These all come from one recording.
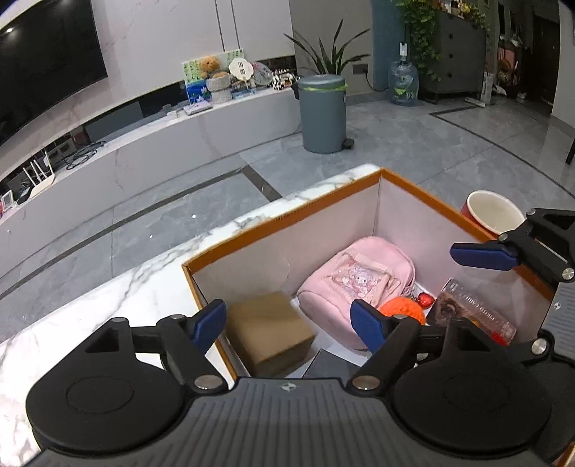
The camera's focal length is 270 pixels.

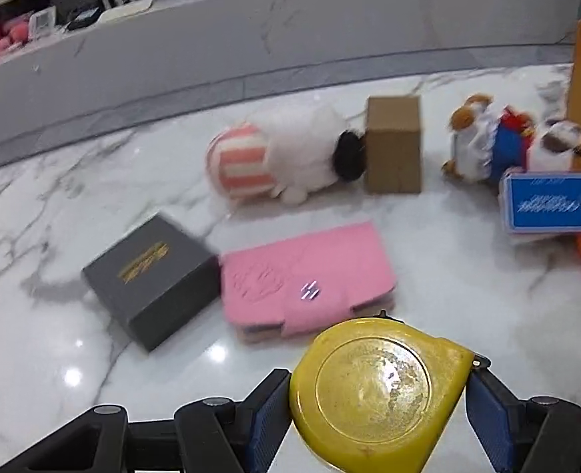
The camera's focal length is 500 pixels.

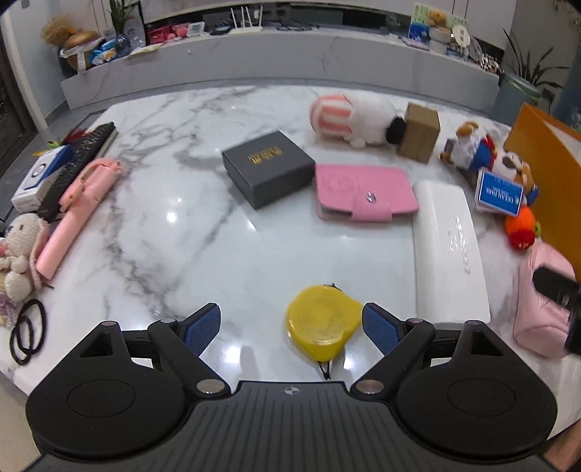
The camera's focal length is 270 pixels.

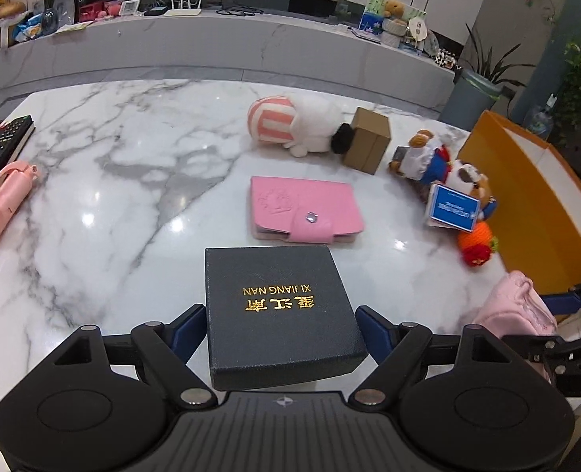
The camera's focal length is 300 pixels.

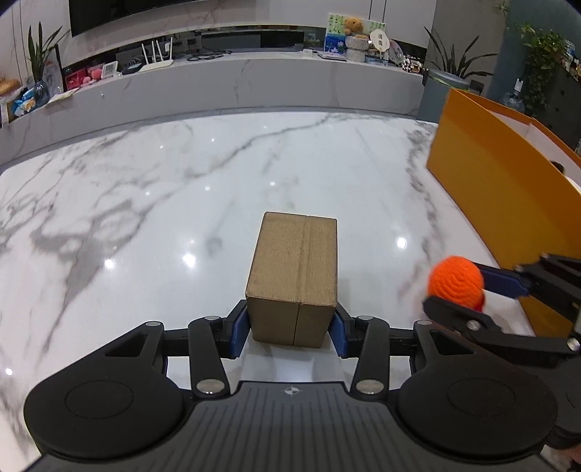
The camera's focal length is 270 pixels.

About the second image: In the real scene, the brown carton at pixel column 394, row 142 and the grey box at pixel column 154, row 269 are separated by 0.2m, point to point.
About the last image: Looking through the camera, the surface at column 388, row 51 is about 1.3m away.
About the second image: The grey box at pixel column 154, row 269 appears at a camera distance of 0.3m.
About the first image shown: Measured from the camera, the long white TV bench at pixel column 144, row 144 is 1.2m away.
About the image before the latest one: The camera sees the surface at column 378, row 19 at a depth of 1.4m.
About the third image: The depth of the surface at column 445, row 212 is 0.2m.
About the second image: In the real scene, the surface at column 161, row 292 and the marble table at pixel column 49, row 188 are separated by 0.3m, point to point.
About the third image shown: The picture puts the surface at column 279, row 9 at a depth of 1.2m.
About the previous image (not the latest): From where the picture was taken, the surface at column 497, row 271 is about 0.3m away.
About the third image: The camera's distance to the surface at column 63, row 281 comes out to 0.2m.
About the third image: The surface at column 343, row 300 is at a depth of 0.2m.
